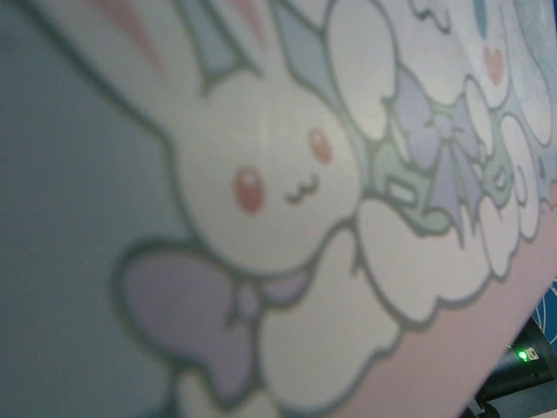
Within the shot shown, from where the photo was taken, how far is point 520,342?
196mm

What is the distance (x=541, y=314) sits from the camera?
52.6 cm

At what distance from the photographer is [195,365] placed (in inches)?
1.22

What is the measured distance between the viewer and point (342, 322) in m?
0.042

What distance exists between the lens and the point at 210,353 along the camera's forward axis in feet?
0.105

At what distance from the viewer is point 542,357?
7.58 inches

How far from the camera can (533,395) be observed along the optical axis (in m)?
0.199

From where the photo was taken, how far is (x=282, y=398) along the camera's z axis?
0.048 metres

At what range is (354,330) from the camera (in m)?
0.043
